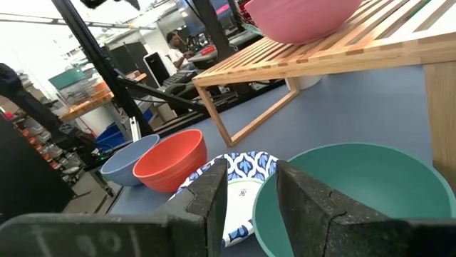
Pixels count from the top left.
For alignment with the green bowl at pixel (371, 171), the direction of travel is right.
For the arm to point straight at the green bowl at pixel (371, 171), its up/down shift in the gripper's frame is 7.0 centimeters down.
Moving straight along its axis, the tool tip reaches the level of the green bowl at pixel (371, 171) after 11.2 centimeters.
